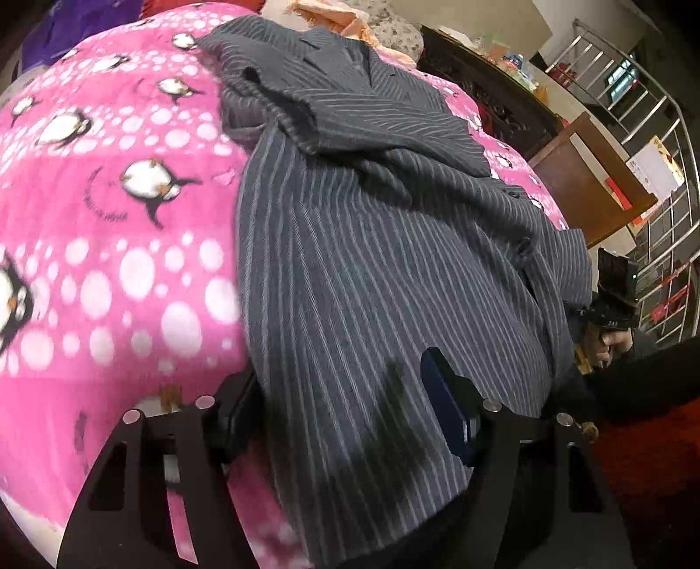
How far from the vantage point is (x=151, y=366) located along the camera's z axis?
8.3 cm

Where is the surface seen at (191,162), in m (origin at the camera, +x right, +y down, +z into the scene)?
(-0.100, -0.079, 0.138)

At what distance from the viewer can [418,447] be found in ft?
0.362

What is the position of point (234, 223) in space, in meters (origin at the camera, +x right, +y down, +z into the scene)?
(-0.061, -0.034, 0.135)

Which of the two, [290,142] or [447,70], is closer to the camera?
[290,142]

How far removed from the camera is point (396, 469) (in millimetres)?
102

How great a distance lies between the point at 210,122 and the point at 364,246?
0.159m

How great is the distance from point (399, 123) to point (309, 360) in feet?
0.646

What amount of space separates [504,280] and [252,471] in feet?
0.706

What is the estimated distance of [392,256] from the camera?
0.168 metres

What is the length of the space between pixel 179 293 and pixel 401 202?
156 millimetres

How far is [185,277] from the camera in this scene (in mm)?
108

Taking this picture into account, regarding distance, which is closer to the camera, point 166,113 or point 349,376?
point 349,376

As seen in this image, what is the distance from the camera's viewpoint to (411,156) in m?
0.168

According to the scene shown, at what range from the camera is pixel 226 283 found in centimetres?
11.7

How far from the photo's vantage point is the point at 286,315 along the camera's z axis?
0.384ft

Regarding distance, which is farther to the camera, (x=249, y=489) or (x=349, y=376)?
(x=349, y=376)

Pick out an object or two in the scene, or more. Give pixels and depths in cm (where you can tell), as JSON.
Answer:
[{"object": "striped grey coat", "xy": [393, 228], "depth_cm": 17.9}, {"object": "pink penguin blanket", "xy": [109, 262]}]
